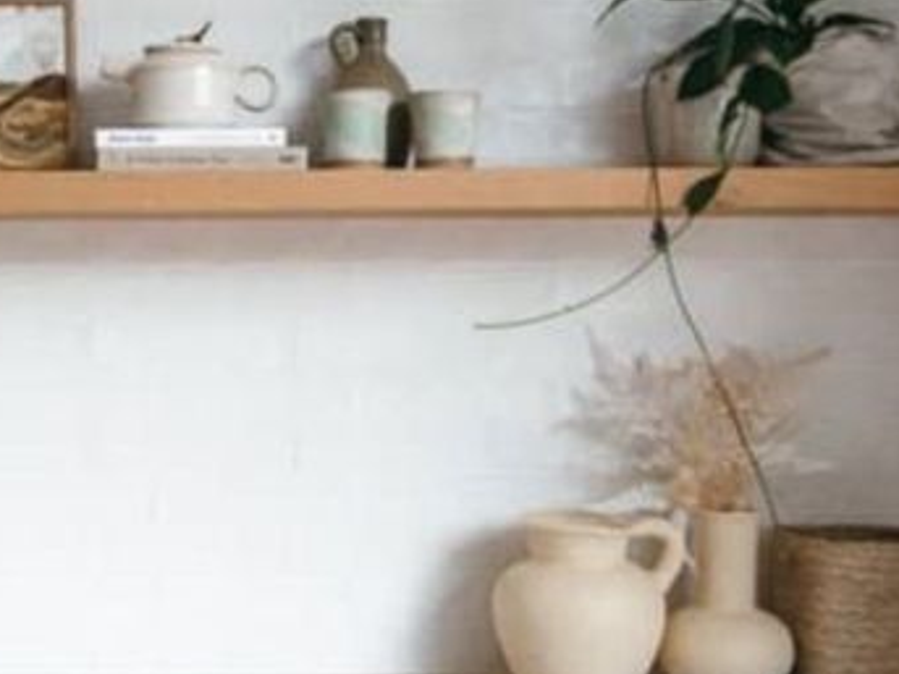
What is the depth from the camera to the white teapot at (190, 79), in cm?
228.3
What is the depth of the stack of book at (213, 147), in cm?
225.2
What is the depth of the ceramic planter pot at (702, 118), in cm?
236.1
